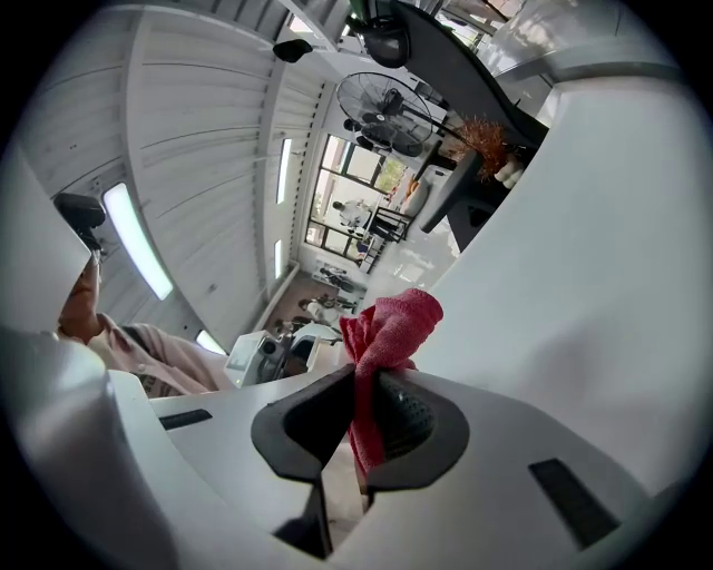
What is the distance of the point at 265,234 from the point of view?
3.238m

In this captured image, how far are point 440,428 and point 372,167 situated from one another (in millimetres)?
4716

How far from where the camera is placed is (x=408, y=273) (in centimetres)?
255.6

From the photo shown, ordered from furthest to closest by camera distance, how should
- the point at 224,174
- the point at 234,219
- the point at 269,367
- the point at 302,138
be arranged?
1. the point at 302,138
2. the point at 234,219
3. the point at 224,174
4. the point at 269,367

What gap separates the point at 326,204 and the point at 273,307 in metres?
3.343

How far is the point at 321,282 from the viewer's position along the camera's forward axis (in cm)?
534.1

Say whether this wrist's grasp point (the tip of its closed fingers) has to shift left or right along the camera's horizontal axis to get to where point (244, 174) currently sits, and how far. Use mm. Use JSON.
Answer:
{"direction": "left", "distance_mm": 1874}

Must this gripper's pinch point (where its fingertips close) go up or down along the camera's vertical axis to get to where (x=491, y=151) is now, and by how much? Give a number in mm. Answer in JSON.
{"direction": "up", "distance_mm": 433}

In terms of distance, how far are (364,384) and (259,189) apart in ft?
11.453

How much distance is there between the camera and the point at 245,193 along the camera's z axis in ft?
7.470

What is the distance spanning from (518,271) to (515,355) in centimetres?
10.1

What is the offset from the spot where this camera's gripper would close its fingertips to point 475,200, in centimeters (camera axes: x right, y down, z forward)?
(27.4, -25.7, 23.7)

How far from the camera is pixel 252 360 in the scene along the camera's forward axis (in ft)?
0.664

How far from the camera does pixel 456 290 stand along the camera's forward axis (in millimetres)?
270

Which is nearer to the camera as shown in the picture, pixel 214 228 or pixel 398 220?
pixel 214 228

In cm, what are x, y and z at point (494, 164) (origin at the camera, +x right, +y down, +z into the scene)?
(38.7, -36.3, 36.7)

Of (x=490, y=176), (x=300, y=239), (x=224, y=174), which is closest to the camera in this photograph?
(x=490, y=176)

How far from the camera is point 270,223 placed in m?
3.235

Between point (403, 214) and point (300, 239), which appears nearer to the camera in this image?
point (403, 214)

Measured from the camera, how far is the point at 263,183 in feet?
7.822

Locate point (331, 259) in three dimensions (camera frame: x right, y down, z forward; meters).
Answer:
(-1.052, -0.773, 5.188)

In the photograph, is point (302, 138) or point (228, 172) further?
point (302, 138)

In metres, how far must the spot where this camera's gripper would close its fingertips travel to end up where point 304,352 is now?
0.146

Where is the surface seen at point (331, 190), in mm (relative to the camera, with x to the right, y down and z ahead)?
(-917, -2561, 4213)

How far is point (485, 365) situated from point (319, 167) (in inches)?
194.56

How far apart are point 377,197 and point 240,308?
4.477 m

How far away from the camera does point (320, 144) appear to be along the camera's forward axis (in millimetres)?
3329
